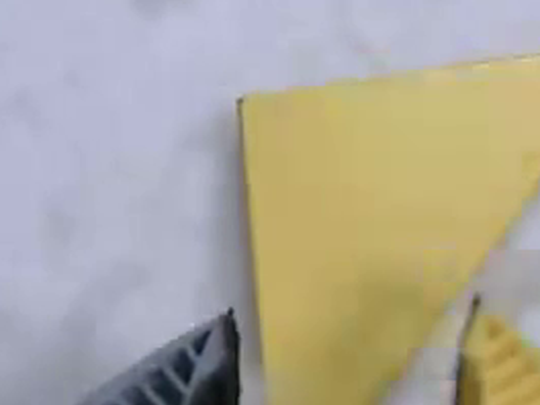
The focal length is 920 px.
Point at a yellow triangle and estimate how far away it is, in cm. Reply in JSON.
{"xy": [385, 183], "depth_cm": 15.6}
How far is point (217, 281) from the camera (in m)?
0.162
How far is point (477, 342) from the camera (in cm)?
12.2
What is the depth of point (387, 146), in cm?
15.8
